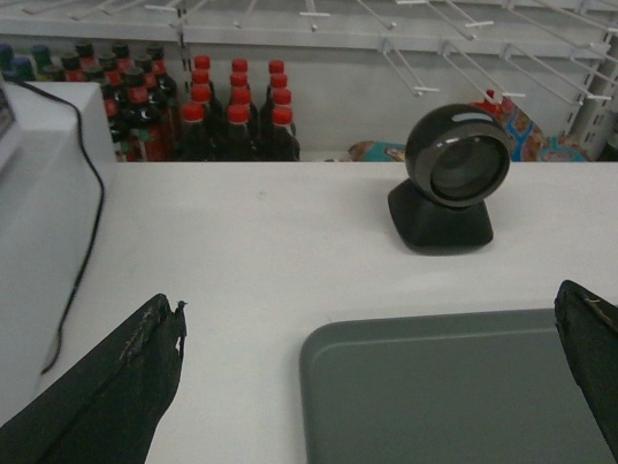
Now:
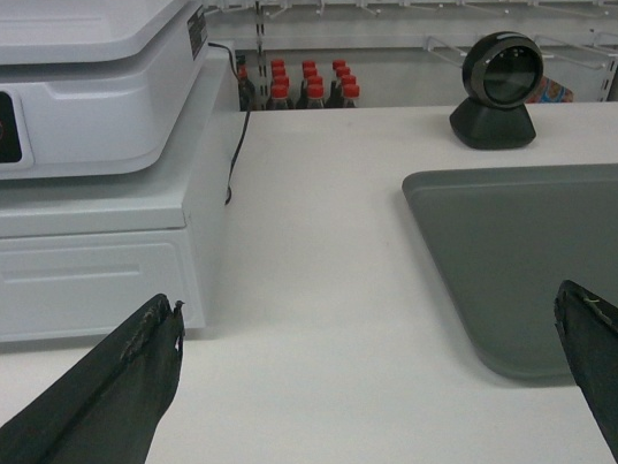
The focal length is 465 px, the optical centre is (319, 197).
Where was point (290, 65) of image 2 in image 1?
[219, 60]
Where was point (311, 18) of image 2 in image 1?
[244, 7]
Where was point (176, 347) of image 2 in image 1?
on the gripper
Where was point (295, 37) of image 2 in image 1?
[224, 28]
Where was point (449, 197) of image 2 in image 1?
[367, 364]
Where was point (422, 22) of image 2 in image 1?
[379, 20]
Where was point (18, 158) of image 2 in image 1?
out of view
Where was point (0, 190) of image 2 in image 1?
out of view
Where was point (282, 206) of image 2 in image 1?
hidden
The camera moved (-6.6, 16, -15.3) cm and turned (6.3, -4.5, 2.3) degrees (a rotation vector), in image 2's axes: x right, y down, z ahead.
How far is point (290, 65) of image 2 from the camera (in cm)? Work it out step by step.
Match in image 1: (219, 60)
Lens distortion: small
Without the rotation = (219, 60) rotated by (-6.3, 4.5, -2.3) degrees = (255, 119)
Parallax in y = 119 - 65 = 54 px
Pixels from centre = 119 - 197 = -78 px
Depth = (focal length · move down - pixels from centre · move ahead) / parallax = (465 · 16 - (-78) · (-15.3)) / 54 = (7440 - 1193.4) / 54 = 6246.6 / 54 = 115.7 cm
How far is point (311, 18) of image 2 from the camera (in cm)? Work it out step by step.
Match in image 1: (244, 7)
Lens distortion: small
Without the rotation = (244, 7) rotated by (-6.3, 4.5, -2.3) degrees = (277, 68)
Parallax in y = 68 - 18 = 50 px
Pixels from centre = 68 - 197 = -129 px
Depth = (focal length · move down - pixels from centre · move ahead) / parallax = (465 · 16 - (-129) · (-15.3)) / 50 = (7440 - 1973.7) / 50 = 5466.3 / 50 = 109.3 cm
